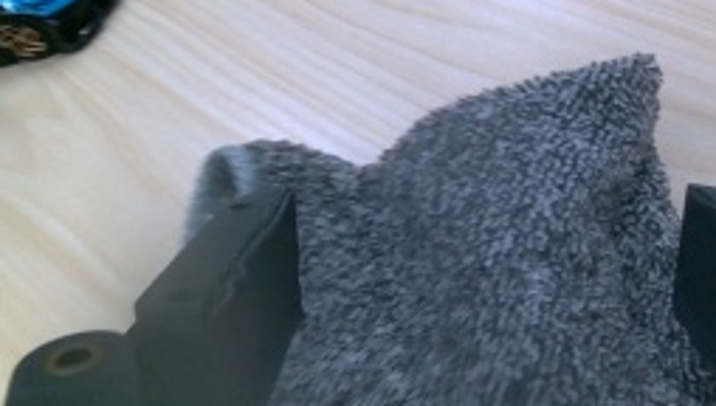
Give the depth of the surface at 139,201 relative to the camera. Roughly 0.217 m.
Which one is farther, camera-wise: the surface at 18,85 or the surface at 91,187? The surface at 18,85.
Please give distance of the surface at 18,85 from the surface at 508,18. Roughly 0.198 m.
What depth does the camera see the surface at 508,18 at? Roughly 0.218 m.
